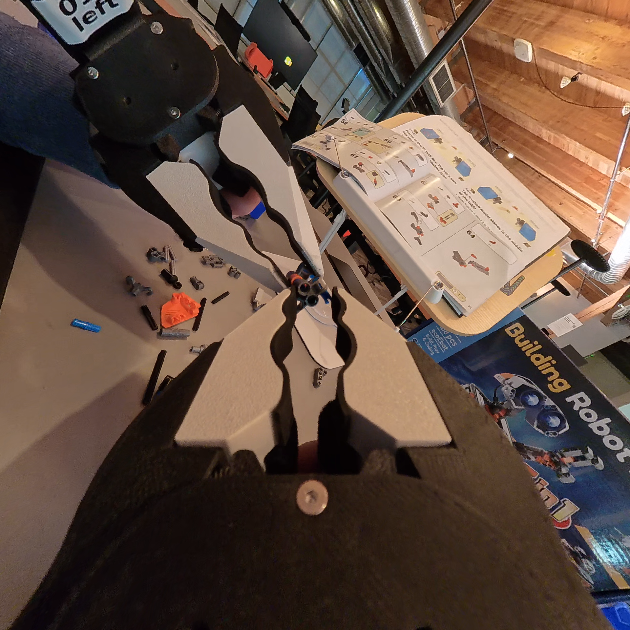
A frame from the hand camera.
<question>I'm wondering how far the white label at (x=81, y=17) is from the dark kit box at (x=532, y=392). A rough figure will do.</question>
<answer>471 millimetres</answer>
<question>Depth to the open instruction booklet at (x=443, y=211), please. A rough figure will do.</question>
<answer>361 millimetres</answer>
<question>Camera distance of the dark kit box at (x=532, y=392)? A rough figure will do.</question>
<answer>315 millimetres</answer>
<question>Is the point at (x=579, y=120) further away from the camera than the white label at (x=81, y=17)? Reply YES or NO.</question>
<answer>YES</answer>
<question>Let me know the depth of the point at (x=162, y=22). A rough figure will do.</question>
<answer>136 millimetres</answer>
